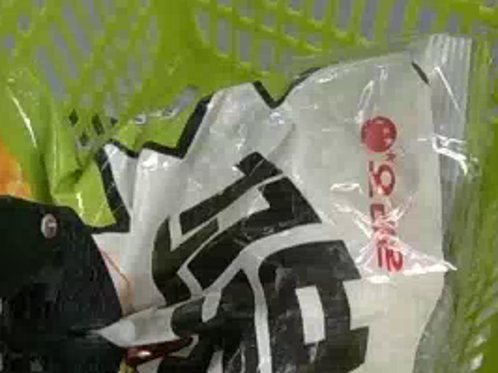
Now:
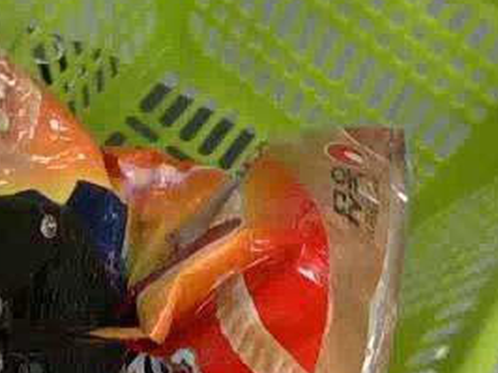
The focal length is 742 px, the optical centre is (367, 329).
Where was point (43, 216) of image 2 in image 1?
on the gripper
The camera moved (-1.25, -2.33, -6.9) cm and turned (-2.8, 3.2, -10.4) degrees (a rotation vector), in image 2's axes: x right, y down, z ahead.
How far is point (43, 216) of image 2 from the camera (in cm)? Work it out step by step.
In image 1: it moves with the camera, so can't triangulate
Estimated depth ≈ 14.0 cm
